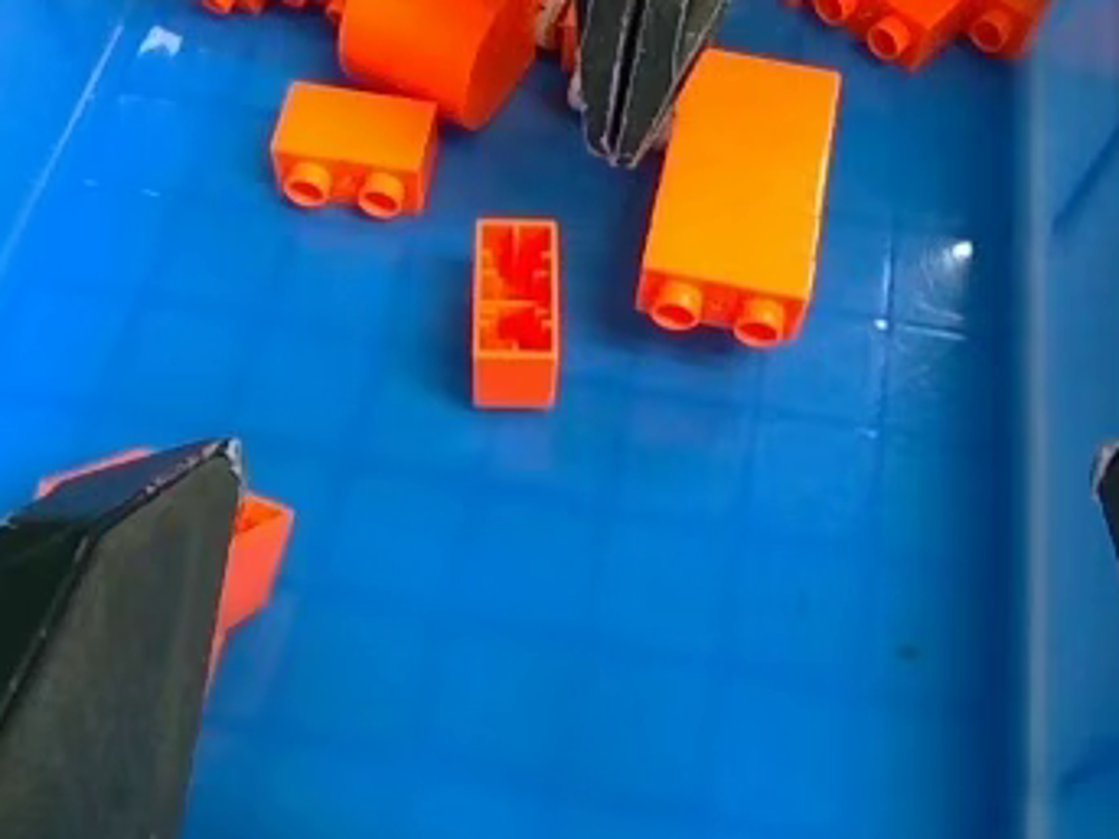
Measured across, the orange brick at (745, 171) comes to 2.9 cm.
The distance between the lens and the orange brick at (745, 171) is 23.0 cm.
